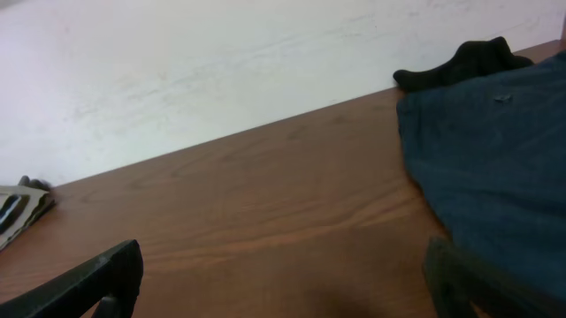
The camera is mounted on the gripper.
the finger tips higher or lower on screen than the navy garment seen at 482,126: Lower.
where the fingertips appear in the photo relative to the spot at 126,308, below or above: Above.
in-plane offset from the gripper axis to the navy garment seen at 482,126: Right by 219 mm; down by 27 mm.
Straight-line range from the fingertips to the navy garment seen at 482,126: 317 mm.
